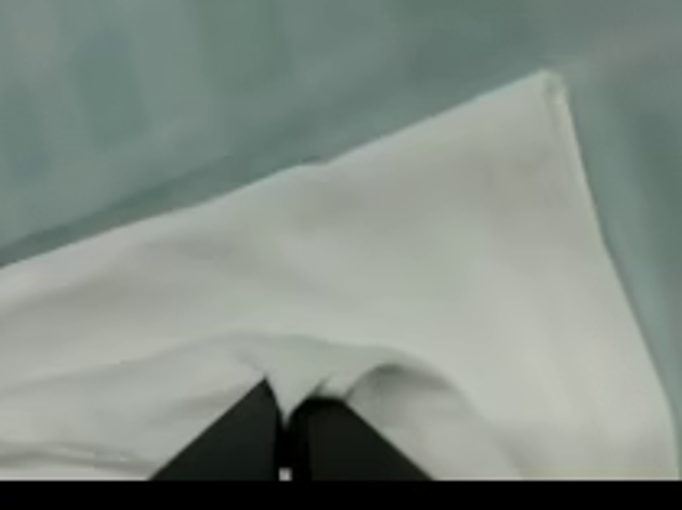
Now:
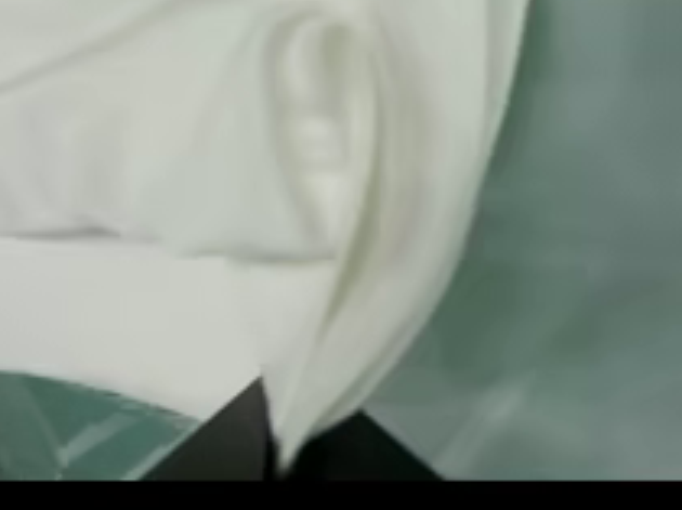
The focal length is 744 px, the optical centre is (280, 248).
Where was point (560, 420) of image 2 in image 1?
out of view
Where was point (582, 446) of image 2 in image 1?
out of view
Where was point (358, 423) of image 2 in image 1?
on the gripper
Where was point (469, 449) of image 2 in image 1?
out of view
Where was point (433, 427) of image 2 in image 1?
out of view
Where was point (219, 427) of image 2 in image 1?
on the gripper
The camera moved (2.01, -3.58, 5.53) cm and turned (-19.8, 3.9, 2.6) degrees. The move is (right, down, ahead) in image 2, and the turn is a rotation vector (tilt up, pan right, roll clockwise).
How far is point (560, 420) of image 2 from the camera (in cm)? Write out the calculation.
Same point in image 1: out of view, so can't triangulate
Estimated depth ≈ 18.1 cm
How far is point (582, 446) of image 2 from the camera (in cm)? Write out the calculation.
Same point in image 1: out of view, so can't triangulate
Estimated depth ≈ 18.2 cm
